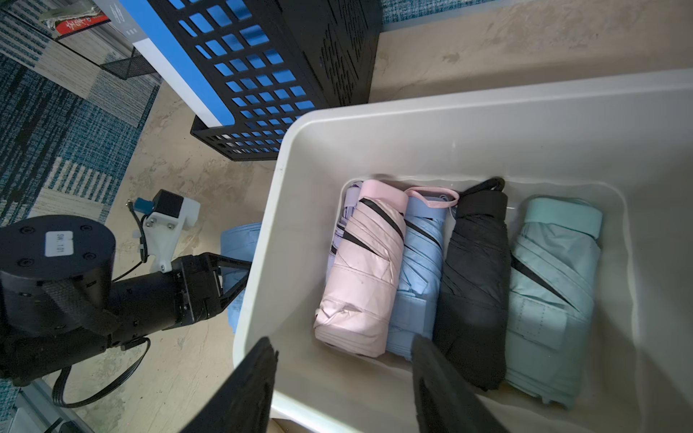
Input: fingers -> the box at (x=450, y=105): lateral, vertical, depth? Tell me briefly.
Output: Go 7.7 centimetres right, 7.5 centimetres up and 12.9 centimetres forward.
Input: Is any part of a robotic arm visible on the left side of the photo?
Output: Yes, it is.
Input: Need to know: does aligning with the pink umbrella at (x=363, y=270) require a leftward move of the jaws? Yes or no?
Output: no
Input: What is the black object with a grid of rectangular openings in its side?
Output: A plastic basket
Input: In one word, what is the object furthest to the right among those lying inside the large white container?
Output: Umbrella
